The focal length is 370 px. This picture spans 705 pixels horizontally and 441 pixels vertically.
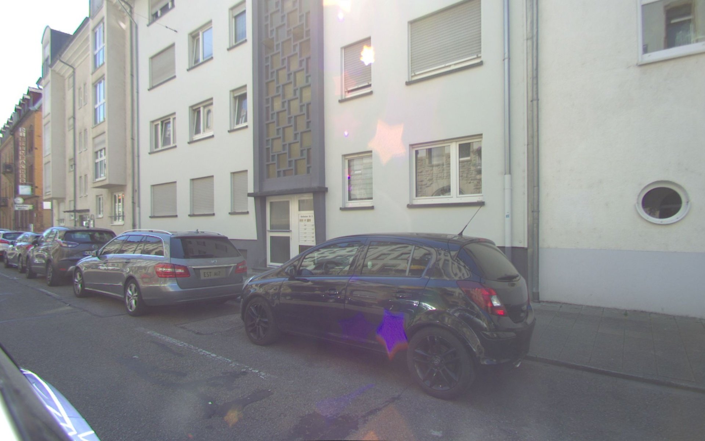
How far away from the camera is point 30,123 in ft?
114

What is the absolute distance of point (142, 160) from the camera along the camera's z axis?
665 inches

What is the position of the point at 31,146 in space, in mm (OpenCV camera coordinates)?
(-29827, -6690, 34567)

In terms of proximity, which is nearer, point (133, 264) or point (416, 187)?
point (133, 264)

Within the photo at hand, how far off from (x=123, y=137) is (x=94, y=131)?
2.33m

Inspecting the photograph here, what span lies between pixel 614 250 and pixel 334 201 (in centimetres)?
614

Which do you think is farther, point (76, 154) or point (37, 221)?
point (37, 221)

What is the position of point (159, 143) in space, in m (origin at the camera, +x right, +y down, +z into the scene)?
(-9.05, -3.57, 17.71)

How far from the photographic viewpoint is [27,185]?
3658 cm

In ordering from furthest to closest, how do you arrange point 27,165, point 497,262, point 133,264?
1. point 27,165
2. point 133,264
3. point 497,262

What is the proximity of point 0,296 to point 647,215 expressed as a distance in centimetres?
1291

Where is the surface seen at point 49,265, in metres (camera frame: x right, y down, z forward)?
(-8.04, 1.20, 9.88)

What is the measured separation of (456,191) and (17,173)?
4884cm

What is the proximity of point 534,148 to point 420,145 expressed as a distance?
2418mm

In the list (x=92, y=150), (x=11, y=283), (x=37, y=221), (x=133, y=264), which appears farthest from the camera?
(x=37, y=221)

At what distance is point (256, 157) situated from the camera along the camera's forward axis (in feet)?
37.6

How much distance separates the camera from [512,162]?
6.99m

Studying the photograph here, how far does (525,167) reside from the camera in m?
6.93

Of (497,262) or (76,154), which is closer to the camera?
(497,262)

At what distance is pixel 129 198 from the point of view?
1794cm

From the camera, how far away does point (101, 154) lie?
18932mm

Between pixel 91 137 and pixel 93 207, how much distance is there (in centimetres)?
456

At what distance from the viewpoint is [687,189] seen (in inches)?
223
